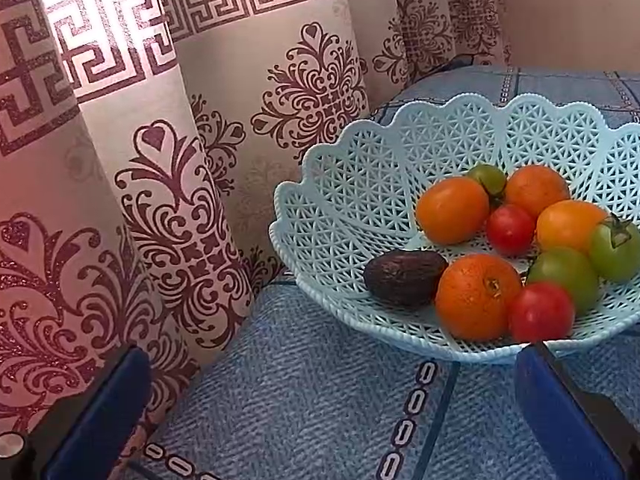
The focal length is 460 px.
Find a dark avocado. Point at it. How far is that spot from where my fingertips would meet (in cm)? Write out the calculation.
Where the fingertips would meet: pixel (328, 340), depth ≈ 13.1 cm
Dark avocado: pixel (402, 278), depth ≈ 20.5 cm
Ahead = object depth - fingertip depth = 20.5 - 13.1 = 7.4 cm
Right of the fingertips ≈ 3.3 cm
Down from the fingertips ≈ -0.9 cm
Straight-line distance = √(ahead² + right² + down²) = √(7.4² + 3.3² + (-0.9)²) = 8.2 cm
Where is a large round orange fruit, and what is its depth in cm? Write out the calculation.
Position in the image: (476, 289)
Opposite edges: (461, 339), (490, 254)
Apparent size = √((490 - 461)² + (339 - 254)²) = 90 px
Actual size ≈ 3.8 cm
Depth = focal length × actual size / apparent size = 460 × 3.8 / 90 = 19.4 cm
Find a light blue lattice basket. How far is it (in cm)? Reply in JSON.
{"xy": [348, 211], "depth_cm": 26.7}
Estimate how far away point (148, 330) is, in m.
0.182
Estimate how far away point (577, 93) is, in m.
0.397
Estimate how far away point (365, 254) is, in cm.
25.3
